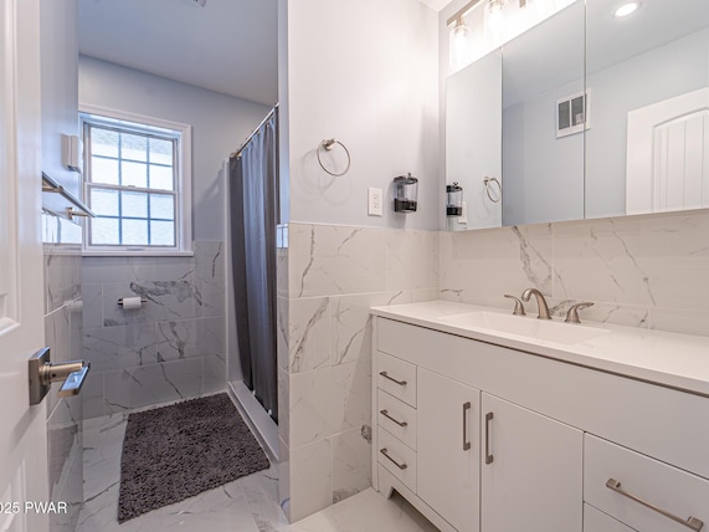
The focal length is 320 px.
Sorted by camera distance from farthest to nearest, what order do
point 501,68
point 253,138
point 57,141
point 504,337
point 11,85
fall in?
point 253,138, point 501,68, point 57,141, point 504,337, point 11,85

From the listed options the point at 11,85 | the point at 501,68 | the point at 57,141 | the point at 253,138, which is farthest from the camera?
the point at 253,138

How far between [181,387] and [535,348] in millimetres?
2728

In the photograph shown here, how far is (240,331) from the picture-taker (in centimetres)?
263

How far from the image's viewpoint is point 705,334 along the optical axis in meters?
0.91

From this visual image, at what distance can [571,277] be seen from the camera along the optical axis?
1.23 m

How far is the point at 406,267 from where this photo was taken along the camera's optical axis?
168 centimetres

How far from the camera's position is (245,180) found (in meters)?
2.46

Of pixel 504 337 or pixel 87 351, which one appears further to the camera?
pixel 87 351

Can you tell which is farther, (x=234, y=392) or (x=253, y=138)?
(x=234, y=392)

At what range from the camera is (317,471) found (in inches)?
56.0

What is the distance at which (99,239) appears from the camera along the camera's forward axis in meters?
2.49

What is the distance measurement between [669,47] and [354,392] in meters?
1.75

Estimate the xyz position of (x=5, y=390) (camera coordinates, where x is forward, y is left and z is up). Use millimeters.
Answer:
(410, 421, -151)

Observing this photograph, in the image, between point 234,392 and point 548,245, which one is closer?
point 548,245

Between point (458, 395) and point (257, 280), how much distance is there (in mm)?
1589

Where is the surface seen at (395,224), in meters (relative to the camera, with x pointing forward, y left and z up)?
(1.65, -0.22, 0.22)

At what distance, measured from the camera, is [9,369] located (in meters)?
0.43

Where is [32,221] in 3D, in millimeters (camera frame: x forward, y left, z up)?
(532, 506, 70)

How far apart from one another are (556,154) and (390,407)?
130 cm

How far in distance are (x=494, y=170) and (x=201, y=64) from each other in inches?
90.5

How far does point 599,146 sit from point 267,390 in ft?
7.19

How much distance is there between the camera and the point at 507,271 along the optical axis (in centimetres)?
147
